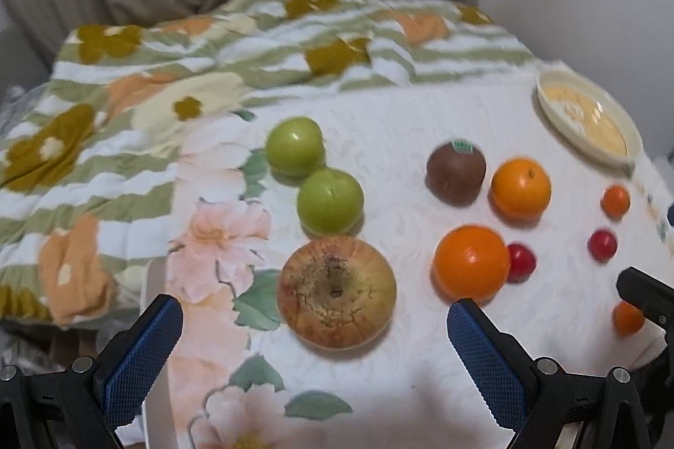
If I put my fingers on the left side of the large cracked red-yellow apple near (337, 293), from the camera's view, are they between the large cracked red-yellow apple near (337, 293) and the large orange near (472, 261)? no
In a left-right flipped copy of this picture, which side would the large orange near (472, 261) be on relative to the large cracked red-yellow apple near (337, 293), left or right? left
